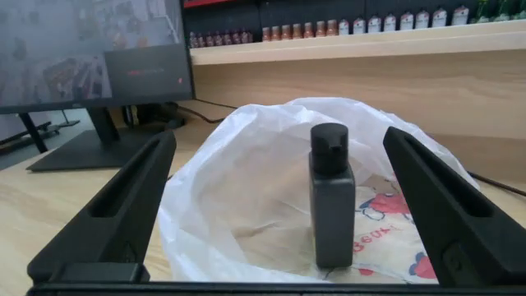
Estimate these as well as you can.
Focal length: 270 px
With the gripper opened to 70 mm, will the bottle fit between the fingers? Write 1 for yes and 0 for no.

1

How far do you reckon the bottle is from the bag in mm? Digits only.

120

